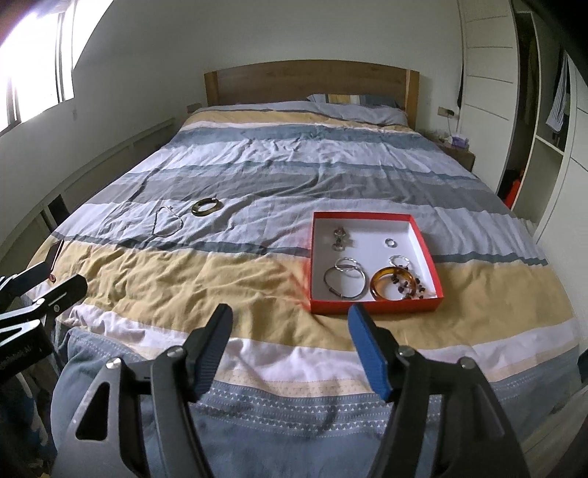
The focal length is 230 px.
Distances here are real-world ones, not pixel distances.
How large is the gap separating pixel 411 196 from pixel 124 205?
0.87m

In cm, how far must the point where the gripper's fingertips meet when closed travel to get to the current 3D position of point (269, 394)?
16.3

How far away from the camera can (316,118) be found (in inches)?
52.10

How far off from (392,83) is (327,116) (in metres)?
0.73

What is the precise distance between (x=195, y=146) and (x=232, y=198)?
0.70 m

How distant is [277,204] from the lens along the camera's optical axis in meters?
0.53

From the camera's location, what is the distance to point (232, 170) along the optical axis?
704mm

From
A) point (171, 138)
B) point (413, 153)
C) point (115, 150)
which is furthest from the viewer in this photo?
point (171, 138)

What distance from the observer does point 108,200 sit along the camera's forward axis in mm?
634

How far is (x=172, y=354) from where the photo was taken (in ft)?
0.23

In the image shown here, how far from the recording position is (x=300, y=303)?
321 mm

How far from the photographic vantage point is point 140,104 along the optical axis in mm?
1320

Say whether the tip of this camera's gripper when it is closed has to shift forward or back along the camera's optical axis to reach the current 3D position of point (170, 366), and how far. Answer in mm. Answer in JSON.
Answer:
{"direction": "back", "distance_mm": 65}

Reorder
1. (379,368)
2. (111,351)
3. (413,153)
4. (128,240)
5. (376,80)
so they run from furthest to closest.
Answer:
(376,80) > (413,153) > (128,240) > (111,351) > (379,368)

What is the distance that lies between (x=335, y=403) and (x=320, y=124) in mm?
1392

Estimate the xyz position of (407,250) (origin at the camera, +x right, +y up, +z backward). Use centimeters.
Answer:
(22.4, -0.6, -39.5)

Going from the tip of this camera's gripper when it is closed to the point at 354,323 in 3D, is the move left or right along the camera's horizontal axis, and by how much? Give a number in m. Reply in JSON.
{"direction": "right", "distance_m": 0.032}

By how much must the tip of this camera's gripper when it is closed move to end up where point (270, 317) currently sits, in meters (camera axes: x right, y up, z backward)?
(-0.030, -0.061, -0.173)

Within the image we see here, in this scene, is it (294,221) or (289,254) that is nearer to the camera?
(289,254)

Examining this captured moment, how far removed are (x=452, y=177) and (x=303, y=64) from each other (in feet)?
4.97

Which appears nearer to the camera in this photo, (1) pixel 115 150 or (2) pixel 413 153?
(2) pixel 413 153

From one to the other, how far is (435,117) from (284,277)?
6.967 ft

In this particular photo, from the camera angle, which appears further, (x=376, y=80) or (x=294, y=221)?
(x=376, y=80)

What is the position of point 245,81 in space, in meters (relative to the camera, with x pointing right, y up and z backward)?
(-0.389, 1.424, -1.523)

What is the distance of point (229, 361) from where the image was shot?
24.6cm

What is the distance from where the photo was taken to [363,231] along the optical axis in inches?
17.40

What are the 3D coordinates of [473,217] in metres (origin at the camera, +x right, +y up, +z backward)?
(0.485, 0.078, -0.449)
